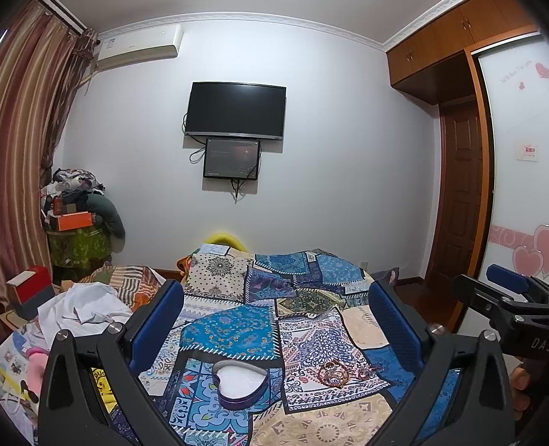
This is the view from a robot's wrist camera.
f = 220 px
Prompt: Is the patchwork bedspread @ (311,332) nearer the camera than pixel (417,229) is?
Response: Yes.

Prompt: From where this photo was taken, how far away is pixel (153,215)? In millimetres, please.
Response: 1556 millimetres.

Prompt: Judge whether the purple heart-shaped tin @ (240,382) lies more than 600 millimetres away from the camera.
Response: No.

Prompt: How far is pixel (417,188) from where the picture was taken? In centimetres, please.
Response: 186.9 centimetres.

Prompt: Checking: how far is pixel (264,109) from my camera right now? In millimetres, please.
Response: 1482 millimetres.

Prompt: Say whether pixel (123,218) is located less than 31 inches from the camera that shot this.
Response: No.

